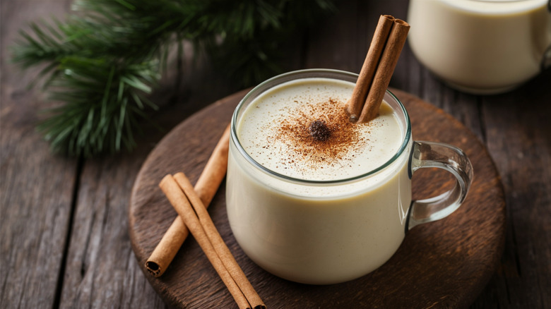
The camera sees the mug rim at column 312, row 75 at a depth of 0.43 meters.
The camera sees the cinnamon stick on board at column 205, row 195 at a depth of 0.46 meters.
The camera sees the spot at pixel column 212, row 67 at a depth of 0.62 meters.
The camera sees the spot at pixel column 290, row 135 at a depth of 0.40 meters.
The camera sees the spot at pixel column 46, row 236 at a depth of 0.50 meters.
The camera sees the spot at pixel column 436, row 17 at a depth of 0.53 meters.
